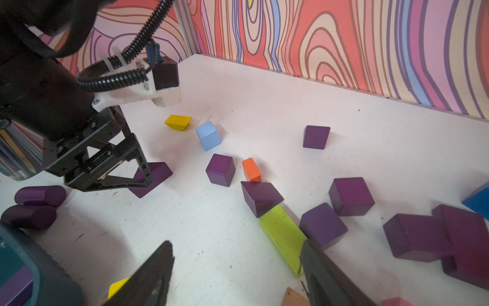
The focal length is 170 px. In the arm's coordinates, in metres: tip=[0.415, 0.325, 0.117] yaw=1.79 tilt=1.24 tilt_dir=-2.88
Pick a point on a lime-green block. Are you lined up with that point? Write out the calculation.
Lime-green block: at (287, 237)
Spot straight below the gripper: (251, 286)
Error right in the image ≈ 0.041 m
Error up in the image ≈ 0.036 m
Image right, in the arm's axes = (cos(yaw), sin(yaw)) = (cos(1.79), sin(1.79)) = (-0.217, 0.976)
Image up, in the arm's axes = (-sin(yaw), cos(yaw)) = (-0.976, -0.217)
Move = error right × image right + error up × image up = 0.041 × (-0.217, 0.976) + 0.036 × (-0.976, -0.217) = (-0.044, 0.032) m
Goal = tip + move = (0.415, 0.325) + (-0.044, 0.032) = (0.371, 0.357) m
Length of the move = √((-0.044)² + 0.032²) = 0.054 m
Lined up (within 0.02 m)? 0.054 ≥ 0.02, so no
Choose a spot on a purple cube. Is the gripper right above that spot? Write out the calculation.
Purple cube: at (323, 227)
Spot straight below the gripper: (251, 286)
Error right in the image ≈ 0.074 m
Error up in the image ≈ 0.037 m
Image right, in the arm's axes = (cos(yaw), sin(yaw)) = (cos(1.79), sin(1.79)) = (-0.217, 0.976)
Image up, in the arm's axes = (-sin(yaw), cos(yaw)) = (-0.976, -0.217)
Move = error right × image right + error up × image up = 0.074 × (-0.217, 0.976) + 0.037 × (-0.976, -0.217) = (-0.052, 0.064) m
Goal = tip + move = (0.415, 0.325) + (-0.052, 0.064) = (0.363, 0.389) m
Length of the move = √((-0.052)² + 0.064²) = 0.082 m
Lined up (within 0.02 m)? 0.082 ≥ 0.02, so no
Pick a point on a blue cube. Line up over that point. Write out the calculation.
Blue cube: at (206, 131)
Spot straight below the gripper: (251, 286)
Error right in the image ≈ -0.062 m
Error up in the image ≈ 0.192 m
Image right, in the arm's axes = (cos(yaw), sin(yaw)) = (cos(1.79), sin(1.79)) = (-0.217, 0.976)
Image up, in the arm's axes = (-sin(yaw), cos(yaw)) = (-0.976, -0.217)
Move = error right × image right + error up × image up = -0.062 × (-0.217, 0.976) + 0.192 × (-0.976, -0.217) = (-0.174, -0.102) m
Goal = tip + move = (0.415, 0.325) + (-0.174, -0.102) = (0.241, 0.223) m
Length of the move = √((-0.174)² + (-0.102)²) = 0.202 m
Already lined up (within 0.02 m)? 0.202 ≥ 0.02, so no
